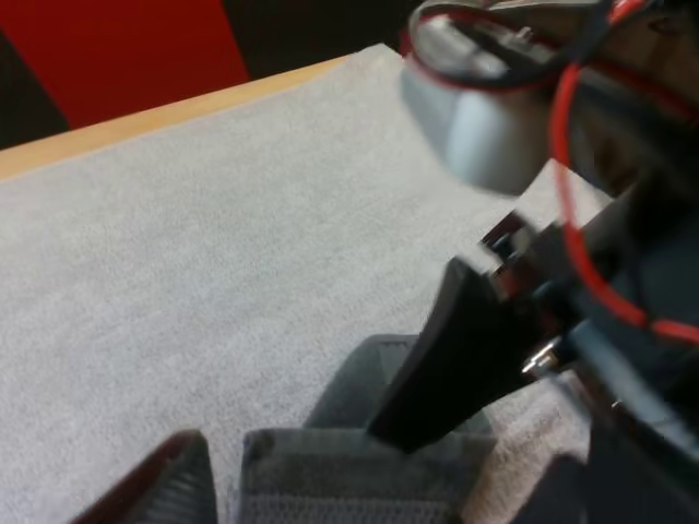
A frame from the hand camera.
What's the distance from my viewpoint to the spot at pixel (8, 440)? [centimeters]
It's roughly 37.1 centimeters from the lens.

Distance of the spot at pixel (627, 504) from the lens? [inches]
Its depth is about 3.5 inches.

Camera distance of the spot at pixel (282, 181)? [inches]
Roughly 22.1 inches from the viewpoint.

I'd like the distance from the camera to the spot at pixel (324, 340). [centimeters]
That's 45.0 centimeters.

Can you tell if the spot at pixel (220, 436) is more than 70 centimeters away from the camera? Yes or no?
no

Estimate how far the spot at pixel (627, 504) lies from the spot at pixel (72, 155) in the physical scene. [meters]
Roughly 0.579 meters in a straight line.

